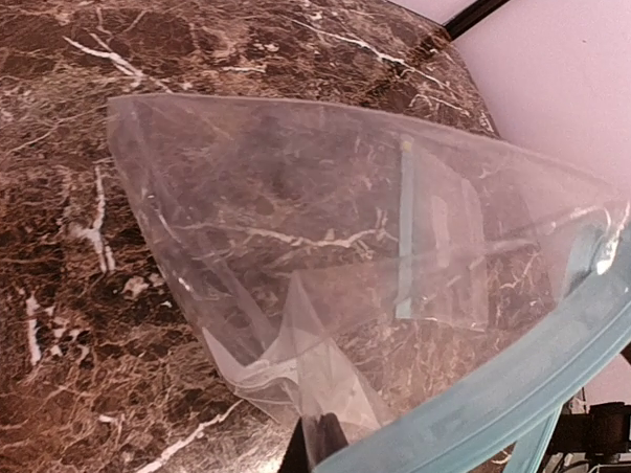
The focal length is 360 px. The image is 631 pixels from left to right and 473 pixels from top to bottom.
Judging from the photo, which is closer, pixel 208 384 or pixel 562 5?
pixel 208 384

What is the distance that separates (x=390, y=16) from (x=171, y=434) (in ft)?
1.944

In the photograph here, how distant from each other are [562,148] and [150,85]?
66.1 cm

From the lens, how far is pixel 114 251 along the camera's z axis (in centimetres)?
19.6

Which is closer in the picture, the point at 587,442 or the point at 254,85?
the point at 254,85

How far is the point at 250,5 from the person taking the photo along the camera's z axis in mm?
322

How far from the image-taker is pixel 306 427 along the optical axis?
81 millimetres

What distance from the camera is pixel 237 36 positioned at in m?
0.298

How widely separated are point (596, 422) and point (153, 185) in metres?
0.588

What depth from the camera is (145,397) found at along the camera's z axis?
0.181 meters

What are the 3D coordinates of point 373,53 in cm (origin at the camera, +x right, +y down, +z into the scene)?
(7.4, -23.2, 41.3)

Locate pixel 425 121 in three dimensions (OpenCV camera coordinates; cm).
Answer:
(13.9, -14.5, 42.5)

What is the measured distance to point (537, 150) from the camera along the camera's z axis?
58.5 centimetres

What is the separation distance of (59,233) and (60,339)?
6.3 cm

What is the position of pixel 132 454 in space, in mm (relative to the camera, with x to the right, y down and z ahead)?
(-107, 128, 165)

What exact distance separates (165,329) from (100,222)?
78mm

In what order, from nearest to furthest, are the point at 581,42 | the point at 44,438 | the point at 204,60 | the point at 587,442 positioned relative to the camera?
the point at 44,438 → the point at 204,60 → the point at 587,442 → the point at 581,42

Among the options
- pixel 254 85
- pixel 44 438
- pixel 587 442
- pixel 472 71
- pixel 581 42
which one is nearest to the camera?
pixel 44 438

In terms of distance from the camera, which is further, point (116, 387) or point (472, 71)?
point (472, 71)

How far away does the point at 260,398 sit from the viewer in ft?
0.717

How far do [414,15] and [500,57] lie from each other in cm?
21.2

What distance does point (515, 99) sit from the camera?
0.600 metres

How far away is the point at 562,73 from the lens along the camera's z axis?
0.512 m
